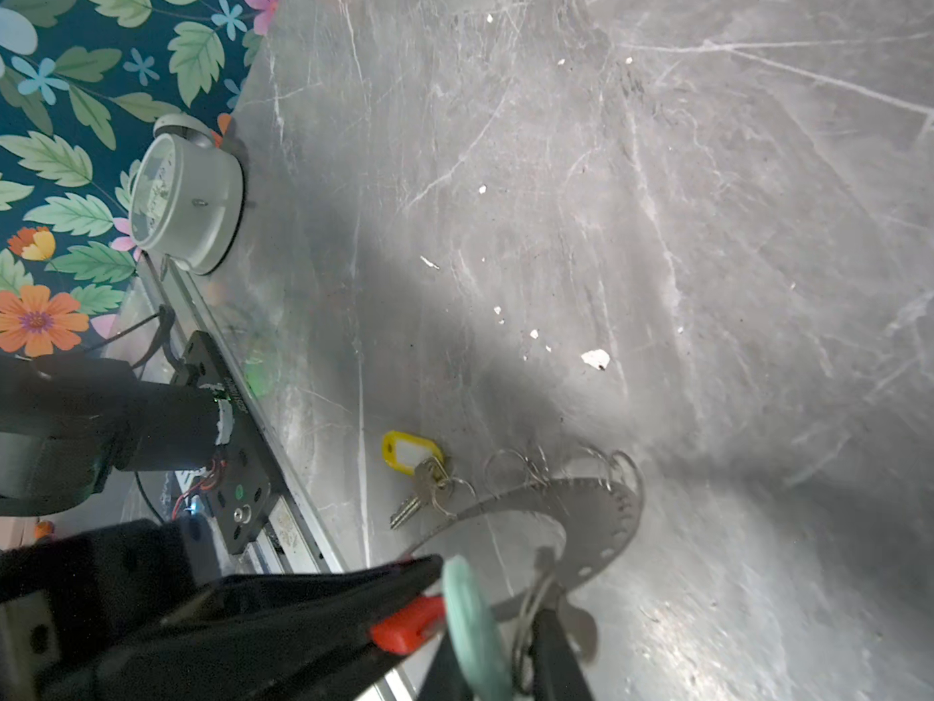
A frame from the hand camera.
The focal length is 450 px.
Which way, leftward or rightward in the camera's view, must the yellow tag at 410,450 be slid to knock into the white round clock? leftward
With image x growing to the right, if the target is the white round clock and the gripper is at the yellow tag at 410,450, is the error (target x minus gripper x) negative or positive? negative
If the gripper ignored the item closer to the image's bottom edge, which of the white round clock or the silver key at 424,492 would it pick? the white round clock
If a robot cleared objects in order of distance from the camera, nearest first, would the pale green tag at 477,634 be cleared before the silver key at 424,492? yes
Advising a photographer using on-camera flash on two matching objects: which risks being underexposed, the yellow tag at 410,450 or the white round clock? the white round clock
